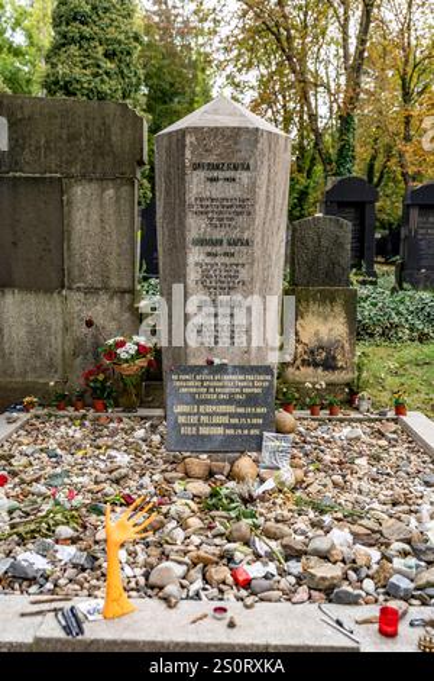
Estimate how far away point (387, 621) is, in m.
2.646
